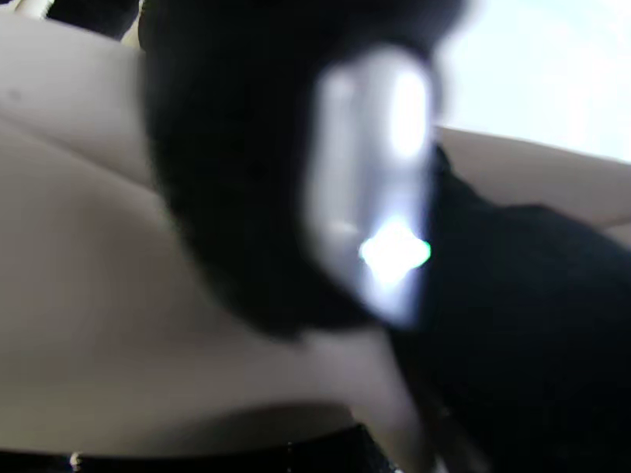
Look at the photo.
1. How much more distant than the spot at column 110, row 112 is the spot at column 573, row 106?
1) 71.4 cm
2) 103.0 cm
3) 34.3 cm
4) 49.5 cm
4
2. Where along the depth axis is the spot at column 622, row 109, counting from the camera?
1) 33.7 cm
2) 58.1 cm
2
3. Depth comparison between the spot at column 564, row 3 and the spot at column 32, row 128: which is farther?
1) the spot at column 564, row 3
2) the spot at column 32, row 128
1
